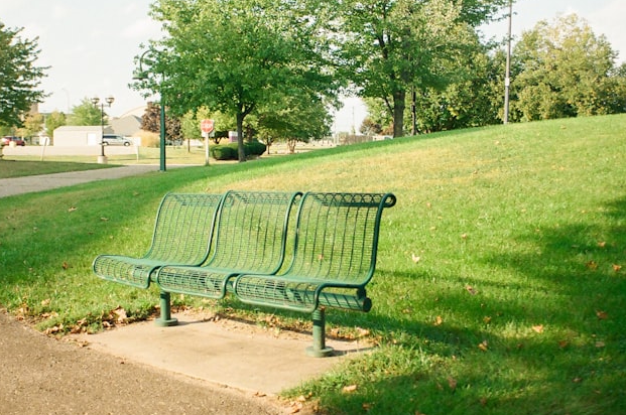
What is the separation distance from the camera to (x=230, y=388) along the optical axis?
4.25 meters

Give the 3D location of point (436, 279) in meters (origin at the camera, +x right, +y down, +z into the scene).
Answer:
(1.02, 0.60, 5.94)

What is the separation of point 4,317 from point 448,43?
2548 centimetres

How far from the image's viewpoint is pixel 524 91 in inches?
2010

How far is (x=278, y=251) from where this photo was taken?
679 cm

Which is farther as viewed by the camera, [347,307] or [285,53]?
[285,53]

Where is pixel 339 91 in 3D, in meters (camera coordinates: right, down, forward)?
(1.10, -5.03, 31.01)

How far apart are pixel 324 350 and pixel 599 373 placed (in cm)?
167

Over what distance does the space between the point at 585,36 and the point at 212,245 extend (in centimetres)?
5009

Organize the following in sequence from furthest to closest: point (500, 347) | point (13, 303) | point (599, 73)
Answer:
point (599, 73), point (13, 303), point (500, 347)

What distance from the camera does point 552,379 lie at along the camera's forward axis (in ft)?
13.5

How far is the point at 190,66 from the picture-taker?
26.6 meters

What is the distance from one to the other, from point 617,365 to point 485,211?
3.70m

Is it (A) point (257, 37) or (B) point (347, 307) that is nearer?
(B) point (347, 307)

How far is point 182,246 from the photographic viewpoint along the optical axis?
6.55m

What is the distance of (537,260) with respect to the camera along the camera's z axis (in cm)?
606

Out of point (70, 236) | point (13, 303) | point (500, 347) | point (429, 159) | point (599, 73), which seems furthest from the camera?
point (599, 73)

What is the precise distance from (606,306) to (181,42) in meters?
24.1

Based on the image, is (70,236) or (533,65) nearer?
(70,236)

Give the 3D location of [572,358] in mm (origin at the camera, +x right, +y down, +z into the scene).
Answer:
(1546, 907, 4363)

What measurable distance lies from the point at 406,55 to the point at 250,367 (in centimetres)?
2680

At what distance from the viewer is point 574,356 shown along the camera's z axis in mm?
4388

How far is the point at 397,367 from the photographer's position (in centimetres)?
442
